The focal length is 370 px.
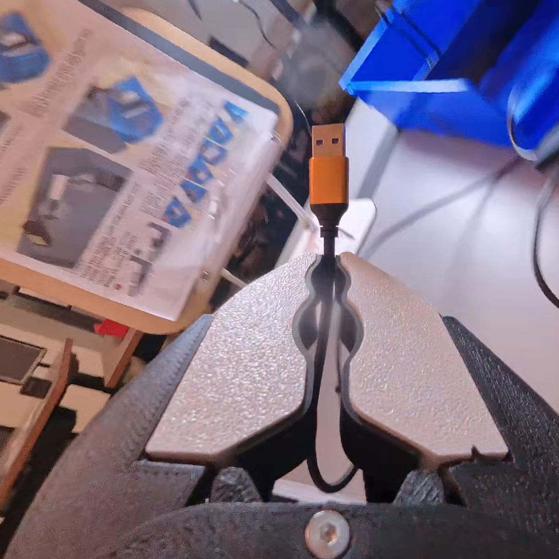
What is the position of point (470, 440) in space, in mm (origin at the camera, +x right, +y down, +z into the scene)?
(35, 29, 62)

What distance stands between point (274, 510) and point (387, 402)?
0.096 feet

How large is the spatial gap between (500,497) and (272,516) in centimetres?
3.5

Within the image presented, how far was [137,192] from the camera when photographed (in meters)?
0.428

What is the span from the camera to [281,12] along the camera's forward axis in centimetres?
71.5

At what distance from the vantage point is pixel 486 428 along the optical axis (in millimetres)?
63

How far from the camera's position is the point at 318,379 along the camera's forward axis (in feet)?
0.479

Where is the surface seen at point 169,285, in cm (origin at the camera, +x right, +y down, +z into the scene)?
(-11.2, 0.7, 41.2)

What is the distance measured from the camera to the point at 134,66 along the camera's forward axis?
44.8cm

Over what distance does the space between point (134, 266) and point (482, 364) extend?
38.9 centimetres

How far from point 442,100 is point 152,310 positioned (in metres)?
0.357

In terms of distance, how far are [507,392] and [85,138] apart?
0.466 meters

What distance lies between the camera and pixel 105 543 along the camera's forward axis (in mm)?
55

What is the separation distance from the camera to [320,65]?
221.7 cm

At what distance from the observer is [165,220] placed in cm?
42.8

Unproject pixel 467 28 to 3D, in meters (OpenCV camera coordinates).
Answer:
(0.208, -0.275, 0.381)

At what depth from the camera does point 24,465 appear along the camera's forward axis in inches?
63.17

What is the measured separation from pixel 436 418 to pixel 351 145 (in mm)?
647
